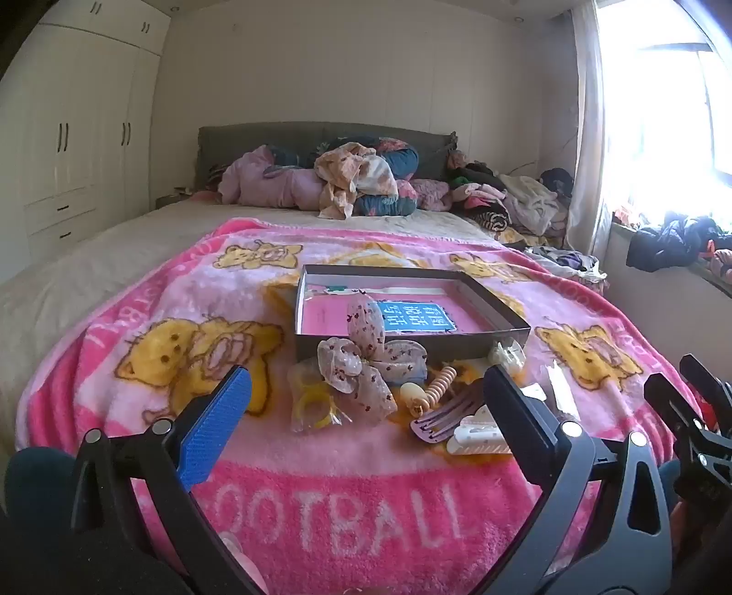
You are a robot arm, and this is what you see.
**Quick one: depth of the bag located at 313,407, in centimeters? A rough figure will do. Format: JSON**
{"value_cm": 23}

**What distance separates the open dark box located at 457,345 from the camera, in centimeters? A rough figure will do. Format: JSON**
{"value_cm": 31}

**Depth-wise, how much farther is the floral bow scrunchie located at 366,361 than the pink teddy-bear blanket located at 357,503, in centimeters? A rough figure will do. Format: JSON**
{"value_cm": 9}

**Distance of the dark comb clip located at 446,412 from camera < 60 centimeters? Format: JSON**
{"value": true}

**How far away from the viewer does the spot at 569,273 sit, in centimeters? A rough figure will do. Format: JSON**
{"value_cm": 122}

